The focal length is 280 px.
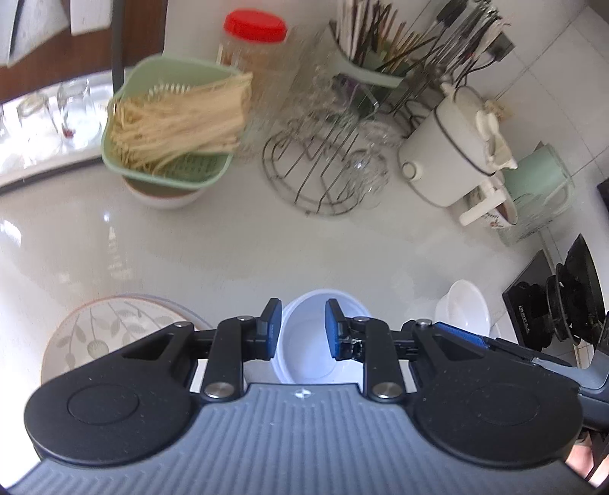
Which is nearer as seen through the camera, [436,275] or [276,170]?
[276,170]

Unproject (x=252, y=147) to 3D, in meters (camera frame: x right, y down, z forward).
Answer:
(-0.072, -0.128, 0.380)

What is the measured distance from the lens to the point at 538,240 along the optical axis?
77.1 centimetres

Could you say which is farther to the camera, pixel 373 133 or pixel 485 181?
pixel 485 181

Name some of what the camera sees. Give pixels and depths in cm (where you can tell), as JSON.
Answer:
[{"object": "round wire rack", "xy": [316, 175]}, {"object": "green slotted basket", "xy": [171, 168], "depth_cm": 25.8}, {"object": "white stone-like countertop", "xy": [190, 244], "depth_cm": 31.6}]

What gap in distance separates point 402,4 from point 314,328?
594 millimetres

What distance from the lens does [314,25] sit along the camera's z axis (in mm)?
390

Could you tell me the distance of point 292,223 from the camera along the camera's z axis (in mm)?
385

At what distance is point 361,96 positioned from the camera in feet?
1.580

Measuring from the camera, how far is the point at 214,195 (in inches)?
14.02

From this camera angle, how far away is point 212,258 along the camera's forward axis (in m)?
0.319

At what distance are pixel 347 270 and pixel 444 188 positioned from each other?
0.272 m

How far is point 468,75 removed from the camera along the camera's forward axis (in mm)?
649

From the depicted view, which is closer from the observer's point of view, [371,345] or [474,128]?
[371,345]

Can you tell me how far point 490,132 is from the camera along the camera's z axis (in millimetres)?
414

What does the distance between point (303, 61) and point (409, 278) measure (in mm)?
375

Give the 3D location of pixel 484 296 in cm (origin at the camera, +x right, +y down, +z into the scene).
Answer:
(36.8, 11.6, 48.9)

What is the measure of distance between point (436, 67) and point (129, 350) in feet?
2.095
